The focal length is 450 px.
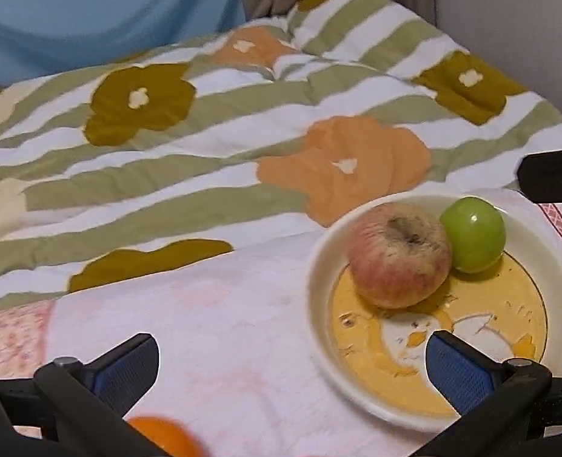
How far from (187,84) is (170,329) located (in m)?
0.656

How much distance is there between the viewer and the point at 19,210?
72.6 cm

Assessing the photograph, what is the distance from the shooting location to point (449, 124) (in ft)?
2.469

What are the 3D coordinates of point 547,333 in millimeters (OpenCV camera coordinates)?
(188, 74, 274)

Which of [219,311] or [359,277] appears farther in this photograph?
[219,311]

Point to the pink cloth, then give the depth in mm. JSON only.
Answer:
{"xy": [210, 324], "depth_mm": 329}

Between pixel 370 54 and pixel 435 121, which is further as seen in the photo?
pixel 370 54

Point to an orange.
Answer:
[170,440]

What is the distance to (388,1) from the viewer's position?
1010mm

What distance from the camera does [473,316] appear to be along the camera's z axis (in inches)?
11.77

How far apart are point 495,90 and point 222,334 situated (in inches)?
29.08

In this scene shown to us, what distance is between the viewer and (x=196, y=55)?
106.5 cm

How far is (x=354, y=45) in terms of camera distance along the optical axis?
1.009 meters

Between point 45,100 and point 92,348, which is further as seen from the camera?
point 45,100

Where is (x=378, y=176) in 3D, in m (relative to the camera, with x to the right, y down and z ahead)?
(0.151, -0.081, 0.692)

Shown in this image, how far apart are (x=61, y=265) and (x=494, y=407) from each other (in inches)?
28.14

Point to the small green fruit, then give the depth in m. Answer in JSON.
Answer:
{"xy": [473, 235], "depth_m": 0.301}

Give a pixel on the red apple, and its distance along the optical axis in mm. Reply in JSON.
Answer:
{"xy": [399, 255], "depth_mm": 271}

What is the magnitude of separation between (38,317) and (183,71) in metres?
0.685

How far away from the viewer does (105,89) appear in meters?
0.932

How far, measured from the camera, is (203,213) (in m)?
0.674
